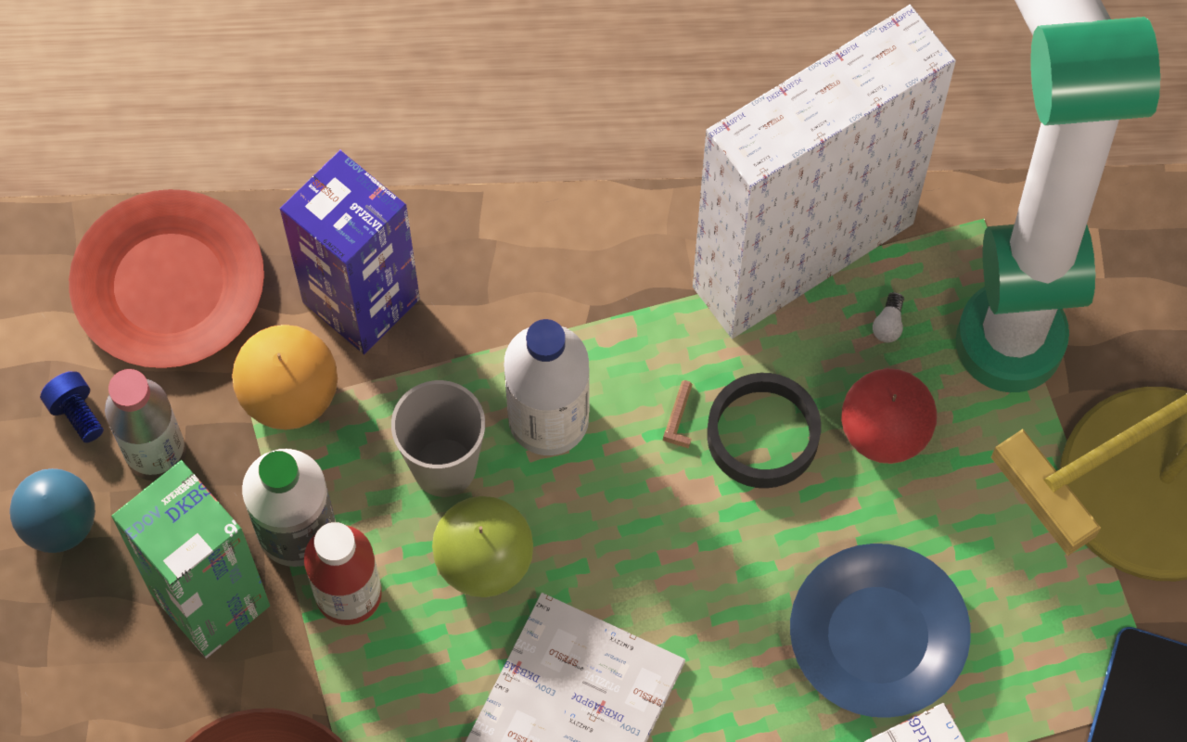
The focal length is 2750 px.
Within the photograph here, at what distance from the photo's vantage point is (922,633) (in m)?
2.18

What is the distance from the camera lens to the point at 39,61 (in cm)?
310.0

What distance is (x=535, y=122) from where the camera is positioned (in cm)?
307.3

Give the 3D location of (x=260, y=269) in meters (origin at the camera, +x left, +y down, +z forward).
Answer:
(0.277, -0.084, 2.280)

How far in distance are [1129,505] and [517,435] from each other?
495 mm

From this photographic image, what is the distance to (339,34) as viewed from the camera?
3.11 metres

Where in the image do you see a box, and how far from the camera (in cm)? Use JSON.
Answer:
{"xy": [192, 558], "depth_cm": 199.9}

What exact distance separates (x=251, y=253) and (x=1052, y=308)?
66.2 cm

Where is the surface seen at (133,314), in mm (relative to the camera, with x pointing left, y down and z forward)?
(382, -47, 2278)

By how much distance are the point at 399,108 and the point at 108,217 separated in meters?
0.82

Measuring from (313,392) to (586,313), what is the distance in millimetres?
245

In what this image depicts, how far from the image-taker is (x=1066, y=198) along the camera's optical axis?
78.02 inches

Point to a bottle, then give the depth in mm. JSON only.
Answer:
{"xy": [547, 388], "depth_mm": 2116}

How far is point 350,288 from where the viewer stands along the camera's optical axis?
214.2 centimetres

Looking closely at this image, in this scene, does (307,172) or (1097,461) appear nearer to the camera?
(1097,461)

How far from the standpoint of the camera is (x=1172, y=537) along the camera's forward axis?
7.192 feet

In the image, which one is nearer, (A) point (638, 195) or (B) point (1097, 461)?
(B) point (1097, 461)

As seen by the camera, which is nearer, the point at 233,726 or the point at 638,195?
the point at 233,726

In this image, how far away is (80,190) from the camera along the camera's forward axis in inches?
119.72
